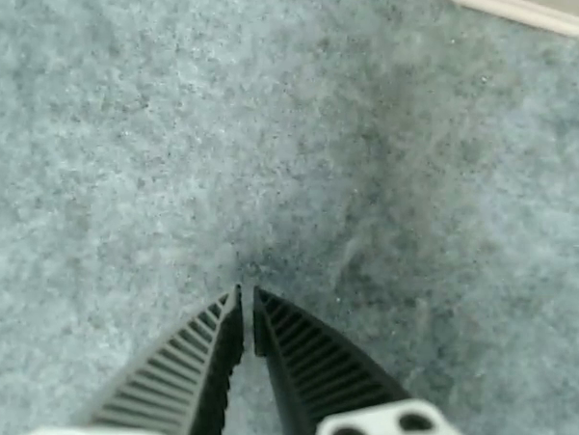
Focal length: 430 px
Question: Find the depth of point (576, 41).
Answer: Roughly 6.5 in.

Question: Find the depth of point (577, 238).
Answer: Roughly 6.3 in.

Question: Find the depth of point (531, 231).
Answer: Roughly 6.3 in.

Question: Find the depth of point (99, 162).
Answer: Roughly 7.0 in.

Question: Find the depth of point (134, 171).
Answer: Roughly 7.0 in.

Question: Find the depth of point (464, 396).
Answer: Roughly 6.1 in.

